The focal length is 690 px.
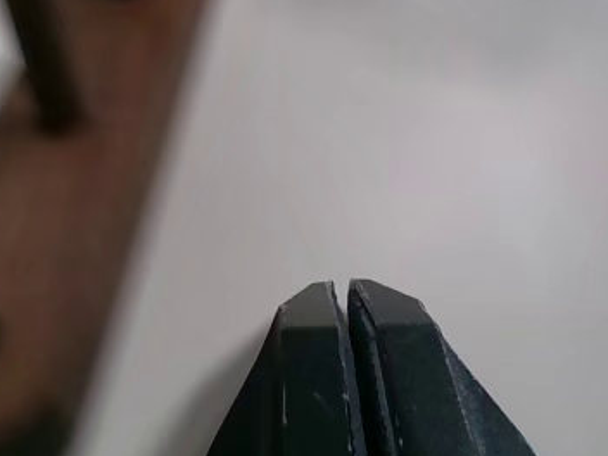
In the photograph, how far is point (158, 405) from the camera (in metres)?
0.100

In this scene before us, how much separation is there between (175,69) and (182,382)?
2.72 inches

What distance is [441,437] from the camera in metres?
0.065

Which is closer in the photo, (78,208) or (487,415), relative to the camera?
(487,415)

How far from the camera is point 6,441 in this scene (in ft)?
0.272

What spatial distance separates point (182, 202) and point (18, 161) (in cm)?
3.2

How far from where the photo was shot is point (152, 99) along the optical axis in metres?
0.124

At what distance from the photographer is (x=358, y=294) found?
89 millimetres

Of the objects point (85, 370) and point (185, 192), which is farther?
point (185, 192)

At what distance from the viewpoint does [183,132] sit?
143 millimetres

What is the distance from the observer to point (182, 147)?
0.140 m

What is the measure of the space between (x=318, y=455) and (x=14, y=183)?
0.067 m

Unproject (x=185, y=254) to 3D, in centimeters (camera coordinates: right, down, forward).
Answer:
(-2.1, 0.5, 12.0)

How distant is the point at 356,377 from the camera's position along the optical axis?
76mm

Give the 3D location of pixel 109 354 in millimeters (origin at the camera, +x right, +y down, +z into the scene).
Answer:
(-31, 20, 106)

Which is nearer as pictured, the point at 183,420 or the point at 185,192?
the point at 183,420

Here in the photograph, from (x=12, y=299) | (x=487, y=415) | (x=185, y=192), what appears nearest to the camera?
(x=487, y=415)

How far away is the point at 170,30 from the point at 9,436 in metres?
0.087

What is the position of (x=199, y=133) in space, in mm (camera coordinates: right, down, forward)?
(-22, -20, 143)

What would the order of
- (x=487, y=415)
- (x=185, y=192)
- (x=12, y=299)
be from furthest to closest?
(x=185, y=192), (x=12, y=299), (x=487, y=415)

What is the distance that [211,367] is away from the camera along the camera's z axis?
0.105 m
